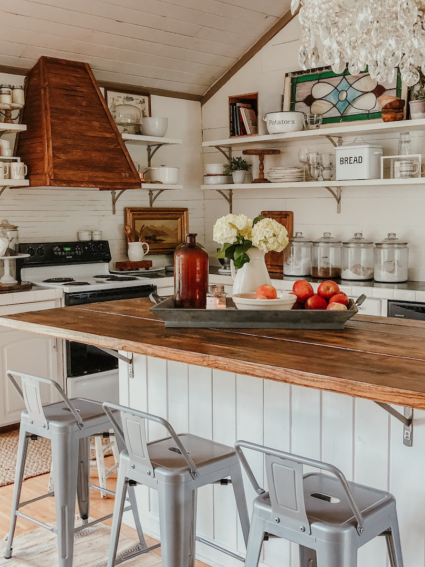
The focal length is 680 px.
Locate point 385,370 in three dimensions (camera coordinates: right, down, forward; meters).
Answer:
(0.43, 0.22, 1.68)

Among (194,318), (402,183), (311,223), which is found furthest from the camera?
(311,223)

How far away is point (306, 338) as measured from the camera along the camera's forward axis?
2147 mm

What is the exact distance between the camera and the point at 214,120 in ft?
19.4

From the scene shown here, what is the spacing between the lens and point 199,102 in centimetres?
600

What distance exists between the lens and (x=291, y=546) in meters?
2.37

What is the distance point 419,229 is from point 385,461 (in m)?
2.82

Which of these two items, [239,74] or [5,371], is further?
[239,74]

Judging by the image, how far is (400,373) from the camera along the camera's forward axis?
1.66m

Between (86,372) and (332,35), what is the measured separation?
9.42 feet

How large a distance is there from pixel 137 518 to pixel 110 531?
57 centimetres

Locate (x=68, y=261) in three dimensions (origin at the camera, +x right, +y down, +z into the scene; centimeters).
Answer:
(-105, -16, 499)

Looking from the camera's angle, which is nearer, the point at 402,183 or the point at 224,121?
the point at 402,183

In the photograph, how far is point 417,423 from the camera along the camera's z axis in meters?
1.97

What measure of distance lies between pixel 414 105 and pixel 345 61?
6.07ft

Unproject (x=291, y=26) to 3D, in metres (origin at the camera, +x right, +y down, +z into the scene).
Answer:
(0.61, -1.98, 5.23)

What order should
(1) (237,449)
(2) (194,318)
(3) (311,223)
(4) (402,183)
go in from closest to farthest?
(1) (237,449), (2) (194,318), (4) (402,183), (3) (311,223)

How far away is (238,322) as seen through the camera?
2347 millimetres

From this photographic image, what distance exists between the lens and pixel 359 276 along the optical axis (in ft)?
15.1

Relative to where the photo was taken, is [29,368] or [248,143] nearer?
[29,368]

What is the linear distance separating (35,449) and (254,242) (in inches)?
89.2

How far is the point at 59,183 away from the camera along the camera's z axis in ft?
14.5

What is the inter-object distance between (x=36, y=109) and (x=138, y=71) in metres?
1.05
